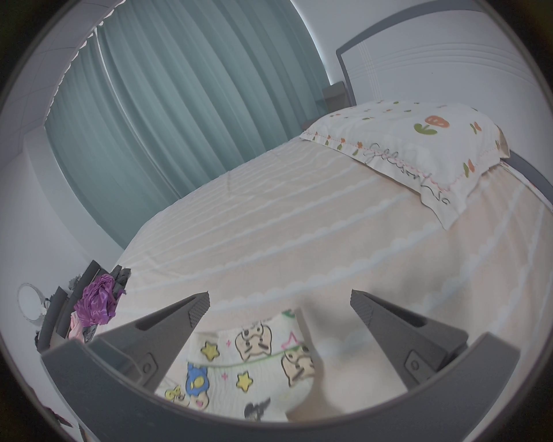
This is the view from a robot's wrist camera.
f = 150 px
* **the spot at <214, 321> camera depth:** 0.182 m.
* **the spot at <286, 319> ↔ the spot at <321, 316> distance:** 0.038 m.
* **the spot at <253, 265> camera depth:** 0.237 m.
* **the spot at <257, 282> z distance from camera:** 0.208 m.
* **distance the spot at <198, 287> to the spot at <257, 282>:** 0.131 m.
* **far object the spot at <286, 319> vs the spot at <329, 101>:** The spot at <329, 101>.
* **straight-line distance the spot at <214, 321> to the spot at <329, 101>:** 1.351 m.
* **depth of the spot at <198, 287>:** 0.249 m.
